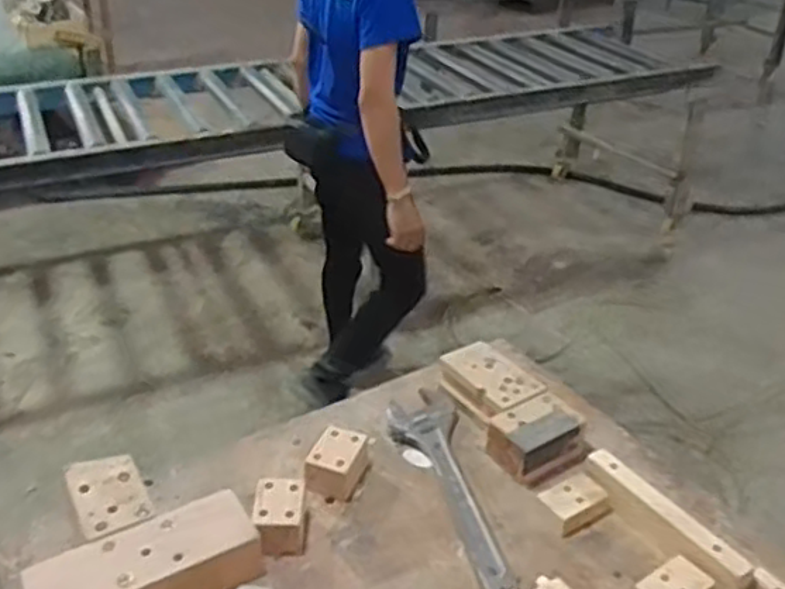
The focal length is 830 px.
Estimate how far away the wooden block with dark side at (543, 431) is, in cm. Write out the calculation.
Endpoints: (493, 459), (580, 416)
True size ≈ 12.8 cm
Apparent size = sqrt((580 - 493)^2 + (459 - 416)^2) = 97 px
Distance from the camera = focal length * true size / apparent size = 830 * 12.8 / 97 = 109.5 cm
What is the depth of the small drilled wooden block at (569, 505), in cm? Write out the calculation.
Endpoints: (553, 516), (601, 485)
True size ≈ 6.9 cm
Apparent size = sqrt((601 - 553)^2 + (516 - 485)^2) = 57 px
Distance from the camera = focal length * true size / apparent size = 830 * 6.9 / 57 = 100.5 cm
